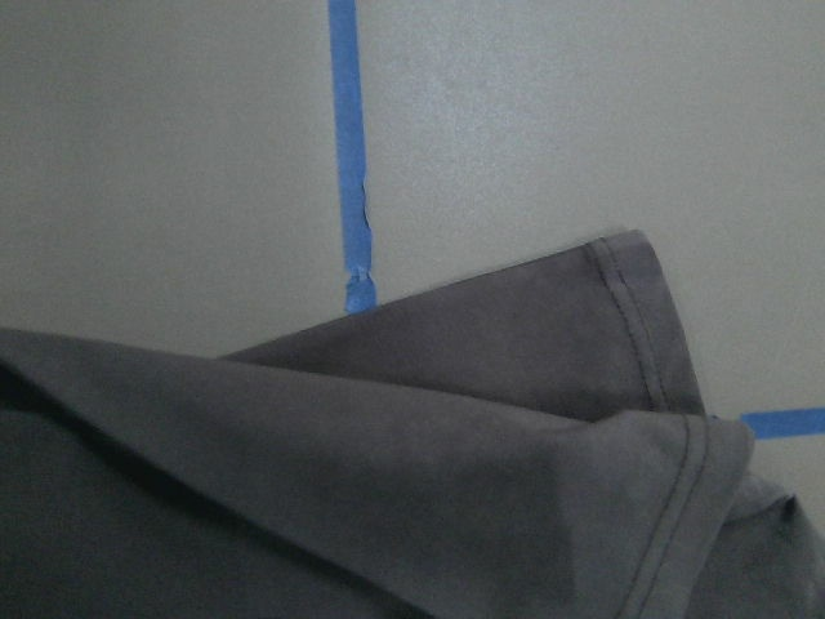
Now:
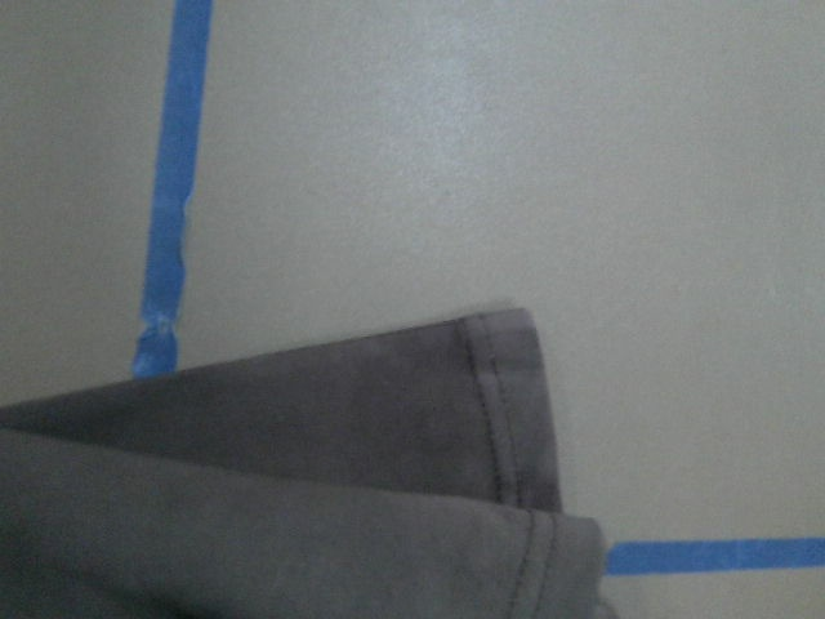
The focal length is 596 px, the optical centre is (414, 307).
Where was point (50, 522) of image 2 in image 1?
[314, 420]
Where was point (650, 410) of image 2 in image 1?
[753, 303]
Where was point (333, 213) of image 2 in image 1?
[471, 174]
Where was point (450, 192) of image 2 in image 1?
[559, 146]
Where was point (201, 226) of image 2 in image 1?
[377, 196]
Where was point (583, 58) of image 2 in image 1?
[649, 23]
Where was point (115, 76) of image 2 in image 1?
[297, 93]
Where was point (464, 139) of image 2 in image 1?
[564, 102]
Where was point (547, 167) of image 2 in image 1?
[634, 114]
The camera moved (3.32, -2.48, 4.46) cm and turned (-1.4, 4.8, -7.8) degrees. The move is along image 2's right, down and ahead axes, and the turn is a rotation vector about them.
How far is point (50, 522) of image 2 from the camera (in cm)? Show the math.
Match in image 1: (314, 420)
Lens distortion: small
With the camera's turn undone = (314, 420) rotated by (1.4, -4.8, 7.8) degrees = (249, 389)
Shift in x = 249 - 50 = 199 px
Pixels from centre = 249 - 414 = -165 px
Depth = (focal length × move right - pixels from centre × move ahead) / shift = (596 × 3.32 - (-165) × 4.46) / 199 = (1978.72 - (-735.9)) / 199 = 2714.62 / 199 = 13.6 cm
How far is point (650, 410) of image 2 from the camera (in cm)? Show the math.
Match in image 1: (753, 303)
Lens distortion: small
With the camera's turn undone = (753, 303) rotated by (1.4, -4.8, 7.8) degrees = (688, 330)
Shift in y = 330 - 410 = -80 px
Pixels from centre = 330 - 307 = 23 px
Depth = (focal length × move down - pixels from centre × move ahead) / shift = (596 × (-2.48) - 23 × 4.46) / (-80) = (-1478.08 - 102.58) / (-80) = -1580.66 / (-80) = 19.8 cm
